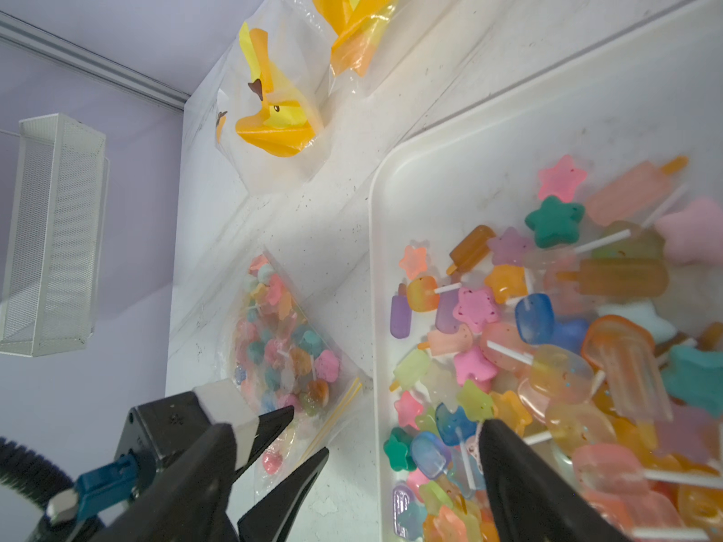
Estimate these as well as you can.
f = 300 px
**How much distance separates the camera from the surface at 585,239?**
Looking through the camera, the surface at 585,239 is about 5.5 in away.

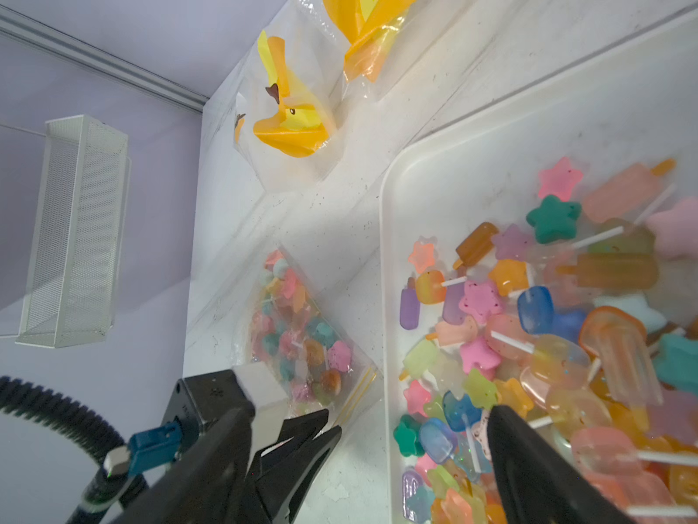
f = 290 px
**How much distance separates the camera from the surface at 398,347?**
Looking through the camera, the surface at 398,347 is about 8.7 in away.

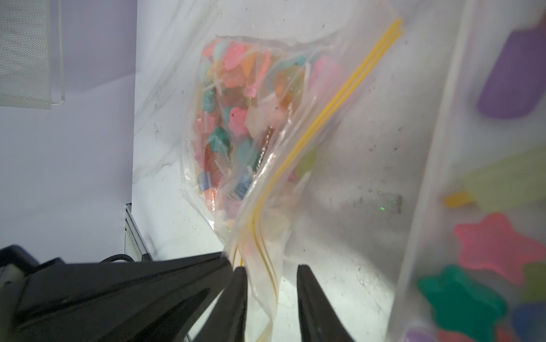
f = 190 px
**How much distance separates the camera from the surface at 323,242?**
Looking through the camera, the surface at 323,242 is about 4.9 in away.

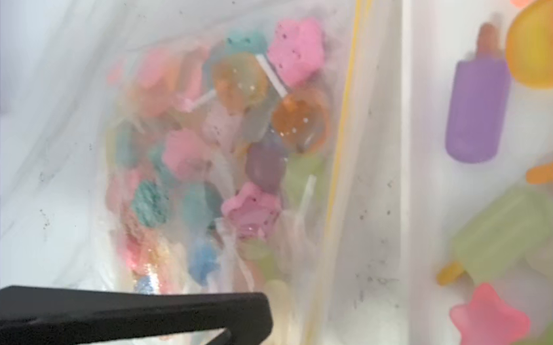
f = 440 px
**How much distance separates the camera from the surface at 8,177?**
Looking through the camera, the surface at 8,177 is about 20.4 in away.

